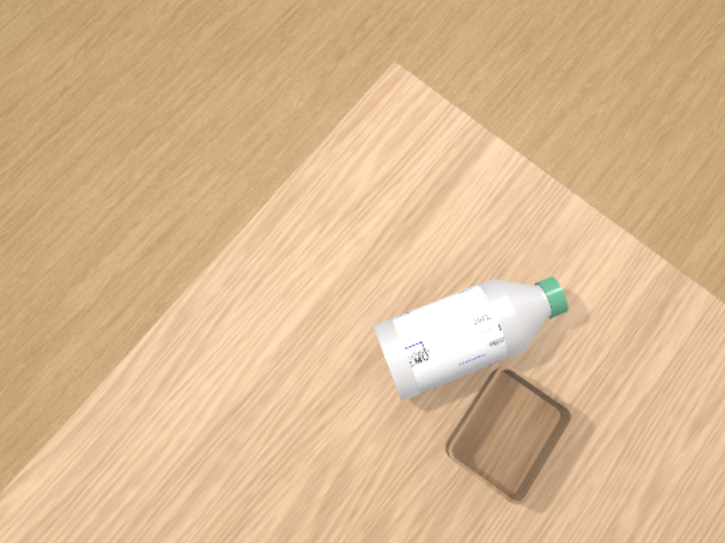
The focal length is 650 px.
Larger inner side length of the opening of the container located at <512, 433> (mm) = 75
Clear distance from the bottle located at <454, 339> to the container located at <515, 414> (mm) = 4
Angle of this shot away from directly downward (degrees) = 12
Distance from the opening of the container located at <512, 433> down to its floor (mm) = 33
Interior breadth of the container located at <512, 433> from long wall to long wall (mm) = 61
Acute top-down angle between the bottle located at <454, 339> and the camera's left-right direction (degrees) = 21
